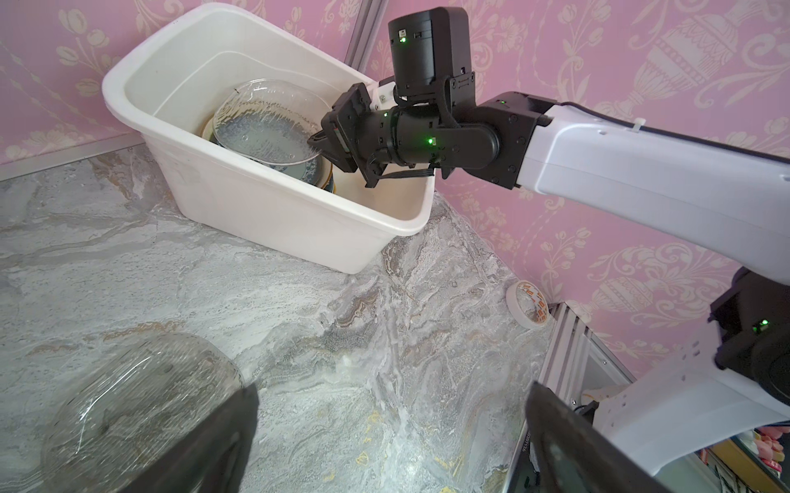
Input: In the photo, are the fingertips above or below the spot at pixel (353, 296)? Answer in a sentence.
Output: In the photo, the fingertips are below the spot at pixel (353, 296).
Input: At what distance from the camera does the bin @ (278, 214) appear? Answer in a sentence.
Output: It's 0.327 m away.
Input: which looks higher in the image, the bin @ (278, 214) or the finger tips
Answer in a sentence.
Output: The bin @ (278, 214) is higher in the image.
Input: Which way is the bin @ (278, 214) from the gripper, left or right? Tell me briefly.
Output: Easy: left.
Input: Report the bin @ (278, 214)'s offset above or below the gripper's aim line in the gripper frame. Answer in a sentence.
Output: You'd move 0.032 m down.
